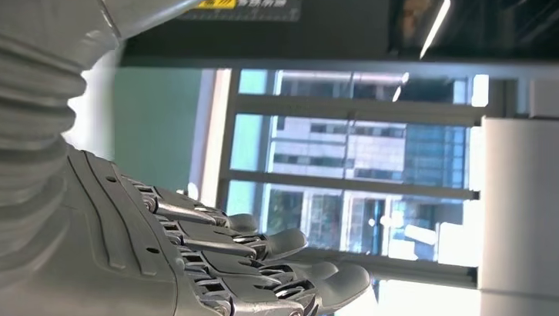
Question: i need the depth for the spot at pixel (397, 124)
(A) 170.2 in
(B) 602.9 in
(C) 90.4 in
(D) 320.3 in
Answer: C

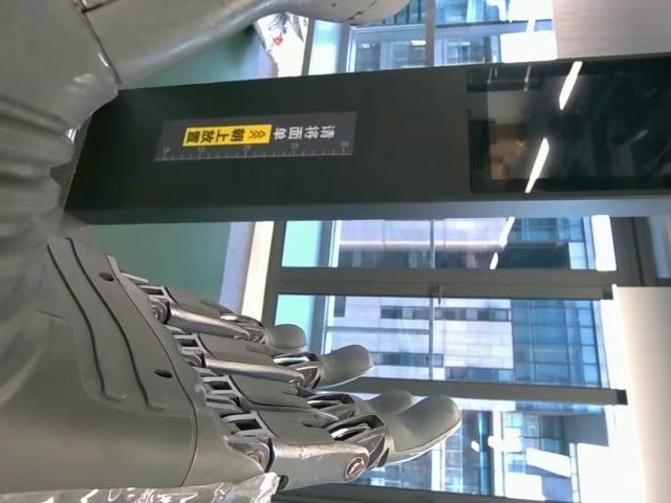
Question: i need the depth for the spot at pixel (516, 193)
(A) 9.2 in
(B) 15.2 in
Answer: B

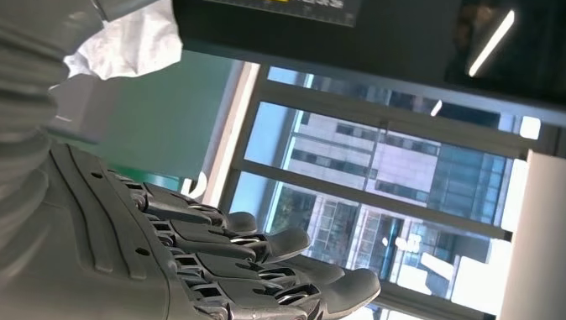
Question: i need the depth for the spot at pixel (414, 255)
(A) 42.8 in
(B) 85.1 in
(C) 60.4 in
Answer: B

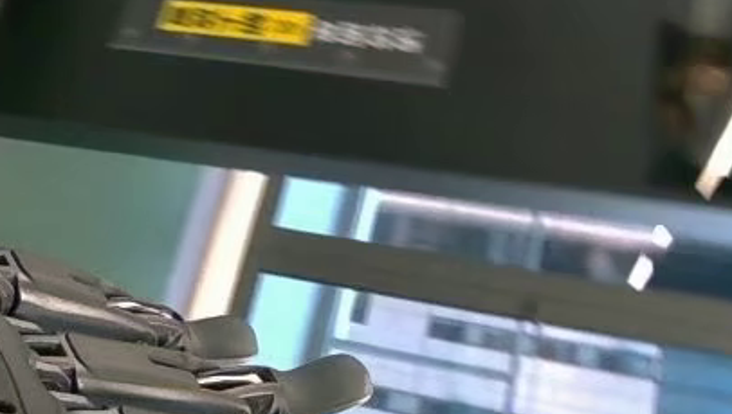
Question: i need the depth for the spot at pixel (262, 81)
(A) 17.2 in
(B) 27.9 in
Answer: A

